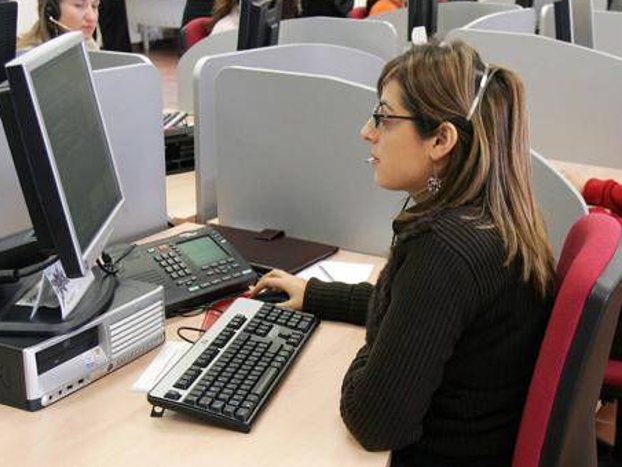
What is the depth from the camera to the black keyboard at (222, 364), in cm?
139.0
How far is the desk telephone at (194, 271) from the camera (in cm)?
174.7
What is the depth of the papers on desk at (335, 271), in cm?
189.0
